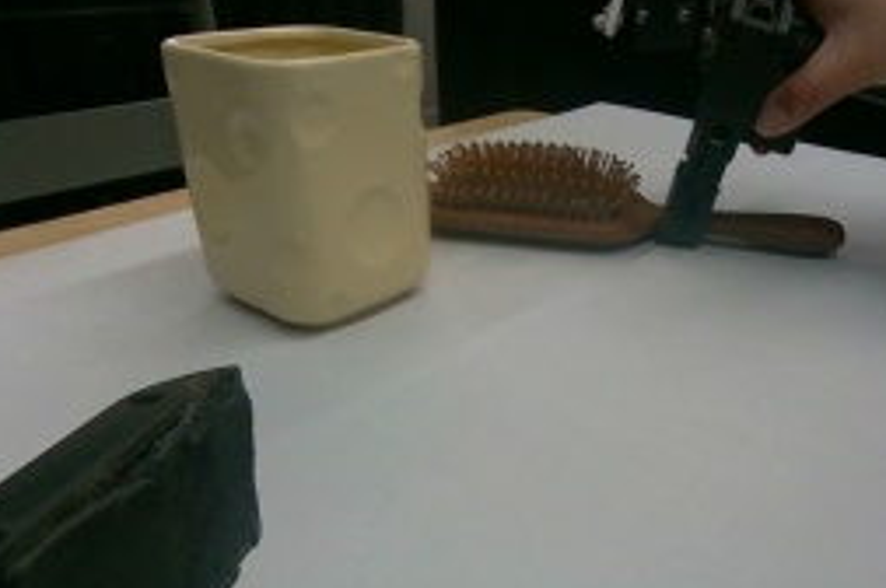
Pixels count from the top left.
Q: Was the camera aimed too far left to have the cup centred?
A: no
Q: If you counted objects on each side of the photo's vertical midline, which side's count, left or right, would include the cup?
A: left
